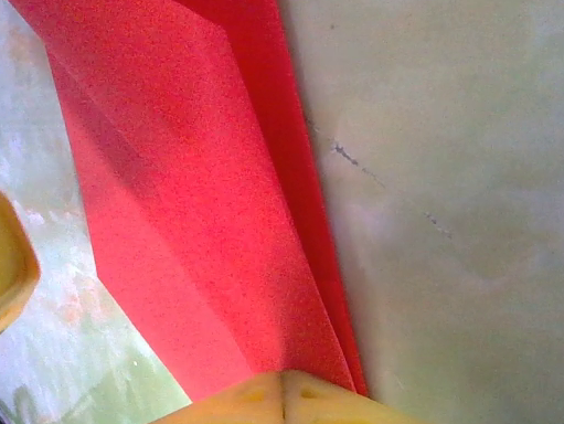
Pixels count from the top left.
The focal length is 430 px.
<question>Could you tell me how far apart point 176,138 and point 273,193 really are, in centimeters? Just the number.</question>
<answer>3.0</answer>
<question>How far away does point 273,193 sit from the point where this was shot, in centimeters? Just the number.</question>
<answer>8.0</answer>
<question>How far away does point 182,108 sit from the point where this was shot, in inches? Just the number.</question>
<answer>3.6</answer>
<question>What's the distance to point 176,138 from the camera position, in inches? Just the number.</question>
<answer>3.8</answer>
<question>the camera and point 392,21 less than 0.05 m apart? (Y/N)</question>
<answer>N</answer>
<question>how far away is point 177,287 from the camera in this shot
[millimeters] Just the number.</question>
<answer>113</answer>
